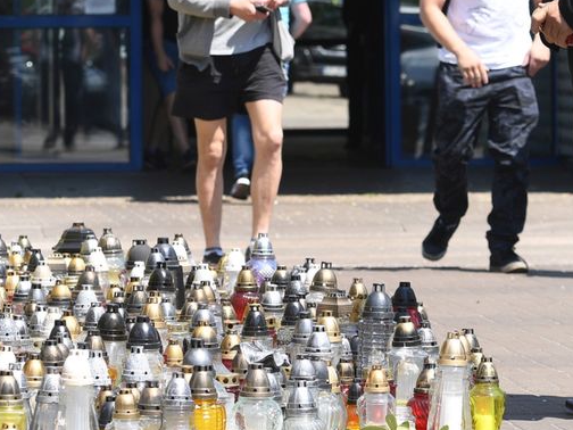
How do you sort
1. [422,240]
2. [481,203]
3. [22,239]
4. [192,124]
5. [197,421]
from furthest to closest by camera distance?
[192,124] > [481,203] > [422,240] > [22,239] > [197,421]

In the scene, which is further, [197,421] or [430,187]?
[430,187]

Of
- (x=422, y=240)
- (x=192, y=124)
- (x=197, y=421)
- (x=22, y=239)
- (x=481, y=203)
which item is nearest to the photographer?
(x=197, y=421)

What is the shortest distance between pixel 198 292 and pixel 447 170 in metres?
3.25

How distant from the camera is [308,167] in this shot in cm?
1817

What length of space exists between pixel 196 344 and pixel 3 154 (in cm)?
1030

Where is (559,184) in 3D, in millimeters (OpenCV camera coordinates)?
(2188, -246, 15930)

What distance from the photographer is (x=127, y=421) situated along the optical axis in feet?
18.4

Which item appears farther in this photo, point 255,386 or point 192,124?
point 192,124

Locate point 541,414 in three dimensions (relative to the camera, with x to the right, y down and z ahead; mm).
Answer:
(860, 672, 6759)

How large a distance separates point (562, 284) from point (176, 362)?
432 centimetres

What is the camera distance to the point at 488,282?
398 inches

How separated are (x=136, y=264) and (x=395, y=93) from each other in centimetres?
895

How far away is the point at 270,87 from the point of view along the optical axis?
9.64 metres

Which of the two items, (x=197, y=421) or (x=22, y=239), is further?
(x=22, y=239)

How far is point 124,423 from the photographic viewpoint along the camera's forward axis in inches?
221

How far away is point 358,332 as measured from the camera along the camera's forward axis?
6.88 meters

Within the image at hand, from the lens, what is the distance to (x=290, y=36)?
397 inches

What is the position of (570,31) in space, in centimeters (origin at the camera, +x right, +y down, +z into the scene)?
(95, -61, 661)

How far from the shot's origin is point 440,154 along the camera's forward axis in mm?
10323

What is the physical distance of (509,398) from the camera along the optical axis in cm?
702

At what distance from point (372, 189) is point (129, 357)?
963 centimetres

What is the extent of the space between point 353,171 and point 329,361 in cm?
1113
